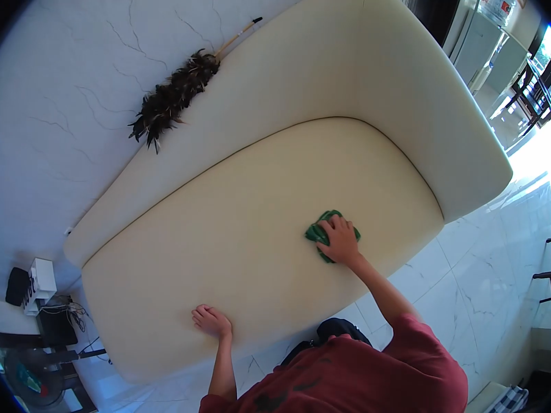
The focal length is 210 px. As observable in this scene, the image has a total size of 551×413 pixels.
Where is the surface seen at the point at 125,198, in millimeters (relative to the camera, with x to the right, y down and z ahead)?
(-580, -33, 665)

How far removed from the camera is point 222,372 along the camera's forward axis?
0.408 m

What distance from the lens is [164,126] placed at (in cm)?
55.1

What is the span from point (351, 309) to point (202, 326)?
2.323ft

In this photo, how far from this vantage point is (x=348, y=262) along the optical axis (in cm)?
52.7

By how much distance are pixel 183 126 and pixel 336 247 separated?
1.917 ft

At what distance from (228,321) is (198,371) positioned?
0.302m

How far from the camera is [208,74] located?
1.664ft

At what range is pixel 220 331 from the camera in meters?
0.538

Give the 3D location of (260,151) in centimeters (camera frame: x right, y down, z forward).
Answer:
(-5.2, -18.5, 69.6)

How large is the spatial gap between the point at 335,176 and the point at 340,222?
6.05 inches

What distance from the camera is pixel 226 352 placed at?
48.1 centimetres

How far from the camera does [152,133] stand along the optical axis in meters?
0.553

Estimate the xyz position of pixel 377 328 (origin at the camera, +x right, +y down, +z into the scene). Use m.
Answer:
(0.517, 0.620, 0.849)

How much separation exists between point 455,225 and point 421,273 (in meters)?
0.375

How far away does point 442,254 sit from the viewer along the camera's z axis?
2.866 feet

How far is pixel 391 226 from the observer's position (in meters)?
0.599
